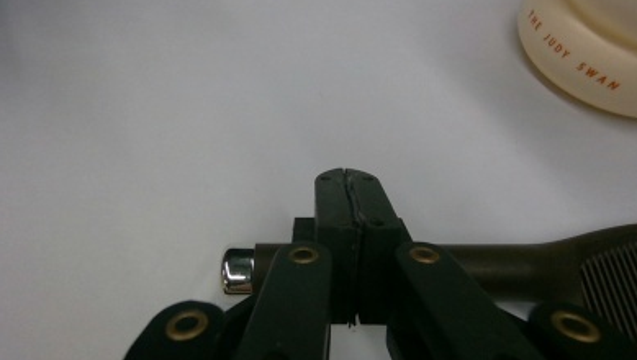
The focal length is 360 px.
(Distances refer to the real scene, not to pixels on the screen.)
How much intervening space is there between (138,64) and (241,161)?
7.9 centimetres

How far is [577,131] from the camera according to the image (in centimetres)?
16.3

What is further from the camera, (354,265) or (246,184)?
(246,184)

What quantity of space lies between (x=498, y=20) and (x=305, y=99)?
0.414 feet

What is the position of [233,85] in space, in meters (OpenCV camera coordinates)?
(-0.040, -0.045, 0.167)

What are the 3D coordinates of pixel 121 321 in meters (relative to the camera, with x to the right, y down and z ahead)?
(-0.064, 0.046, 0.114)

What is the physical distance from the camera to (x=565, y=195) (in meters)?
0.146

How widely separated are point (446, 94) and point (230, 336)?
151 millimetres

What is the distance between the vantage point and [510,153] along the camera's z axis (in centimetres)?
15.5

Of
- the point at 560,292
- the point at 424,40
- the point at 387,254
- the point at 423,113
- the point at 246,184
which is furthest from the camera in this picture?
the point at 424,40

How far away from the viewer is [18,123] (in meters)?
0.150

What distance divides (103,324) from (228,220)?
0.052 m

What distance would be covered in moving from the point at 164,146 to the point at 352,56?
0.101 meters

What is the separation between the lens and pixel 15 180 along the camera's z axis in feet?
0.450

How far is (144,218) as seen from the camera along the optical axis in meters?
0.132

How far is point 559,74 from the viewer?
166 millimetres

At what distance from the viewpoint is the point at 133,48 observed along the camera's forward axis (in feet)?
0.581

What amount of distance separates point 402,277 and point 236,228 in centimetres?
7.7

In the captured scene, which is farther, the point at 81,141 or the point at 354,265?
the point at 81,141

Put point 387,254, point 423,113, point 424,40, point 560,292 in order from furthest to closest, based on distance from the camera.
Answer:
point 424,40, point 423,113, point 560,292, point 387,254

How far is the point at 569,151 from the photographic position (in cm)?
15.7

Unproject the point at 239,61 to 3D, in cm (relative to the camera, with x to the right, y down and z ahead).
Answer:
(-3.9, -5.9, 17.6)

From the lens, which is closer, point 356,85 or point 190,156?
point 190,156
